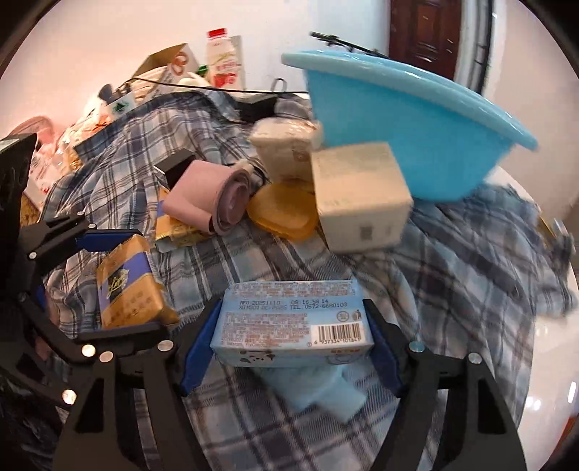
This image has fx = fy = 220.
Measured from the camera, the surface at (430, 115) is 0.104 metres away.
In camera coordinates, the surface at (201, 252) has a depth of 0.185 metres.
The camera sees the surface at (304, 112) at a depth of 0.284 metres.
The surface at (191, 136) lies at roughly 0.241 metres from the camera.
The segment joining the surface at (191, 136) and the surface at (122, 324) has a length of 0.235 metres.
In camera coordinates, the surface at (122, 324) has a depth of 0.097 metres.
